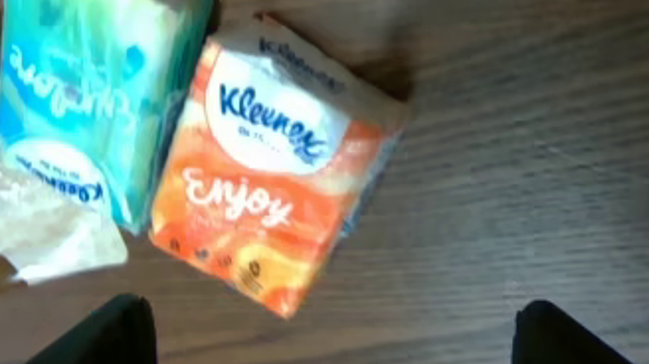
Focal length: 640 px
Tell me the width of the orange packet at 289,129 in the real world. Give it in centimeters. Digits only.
5.2

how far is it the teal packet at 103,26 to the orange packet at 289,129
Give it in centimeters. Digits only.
5.6

